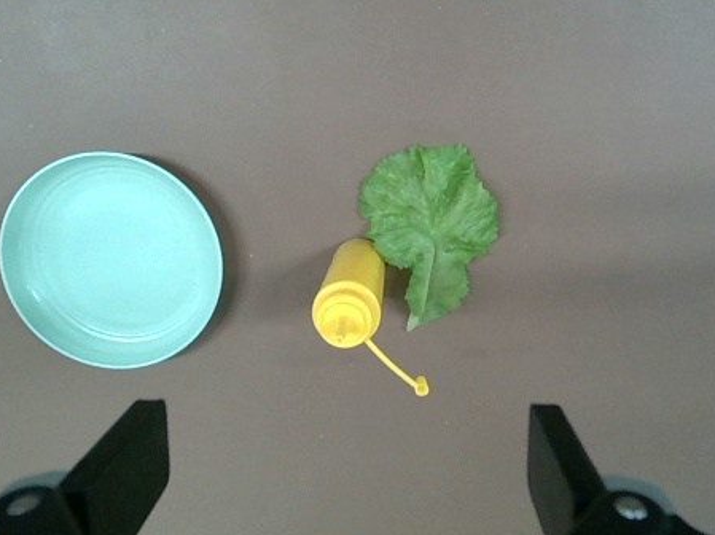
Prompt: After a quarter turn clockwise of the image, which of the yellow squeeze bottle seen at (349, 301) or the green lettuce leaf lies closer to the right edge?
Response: The green lettuce leaf.

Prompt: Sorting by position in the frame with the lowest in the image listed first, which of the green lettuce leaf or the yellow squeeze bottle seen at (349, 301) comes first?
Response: The yellow squeeze bottle.

